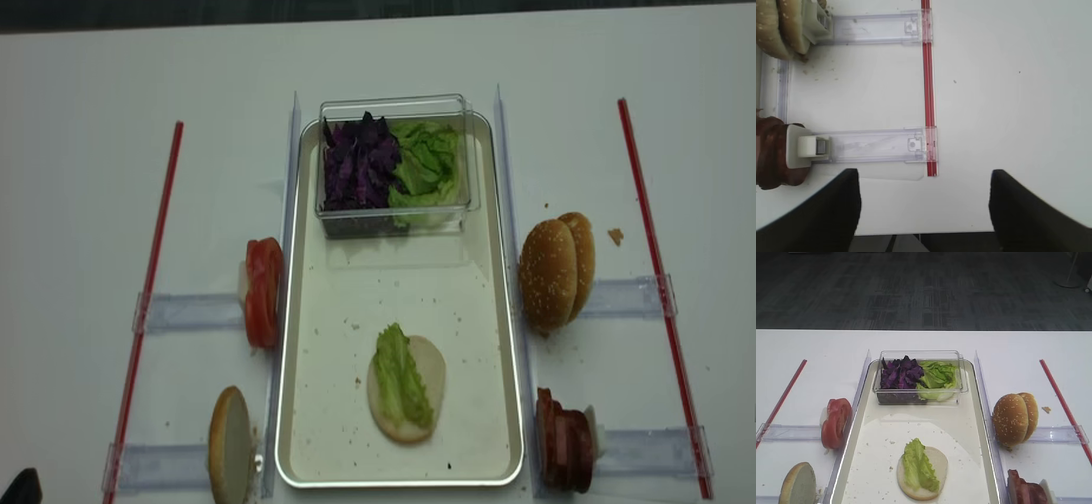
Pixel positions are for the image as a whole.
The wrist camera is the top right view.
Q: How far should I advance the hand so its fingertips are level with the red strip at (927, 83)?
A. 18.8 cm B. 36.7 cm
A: A
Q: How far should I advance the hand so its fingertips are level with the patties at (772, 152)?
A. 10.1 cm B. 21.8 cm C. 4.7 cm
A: A
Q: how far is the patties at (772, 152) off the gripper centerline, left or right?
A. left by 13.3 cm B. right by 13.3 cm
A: A
